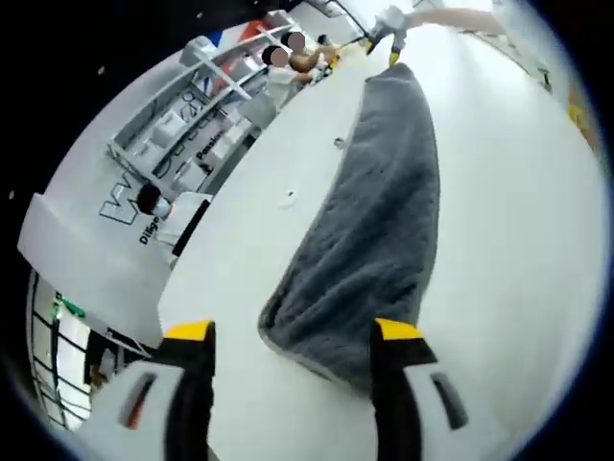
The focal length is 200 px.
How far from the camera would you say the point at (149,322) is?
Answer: Maybe 167.1cm.
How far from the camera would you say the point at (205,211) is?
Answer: Maybe 89.0cm.
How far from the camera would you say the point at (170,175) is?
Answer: Maybe 189.2cm.
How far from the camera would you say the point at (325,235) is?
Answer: Maybe 26.3cm.
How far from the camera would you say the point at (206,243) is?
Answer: Maybe 62.3cm.
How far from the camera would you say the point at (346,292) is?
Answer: Maybe 18.6cm.
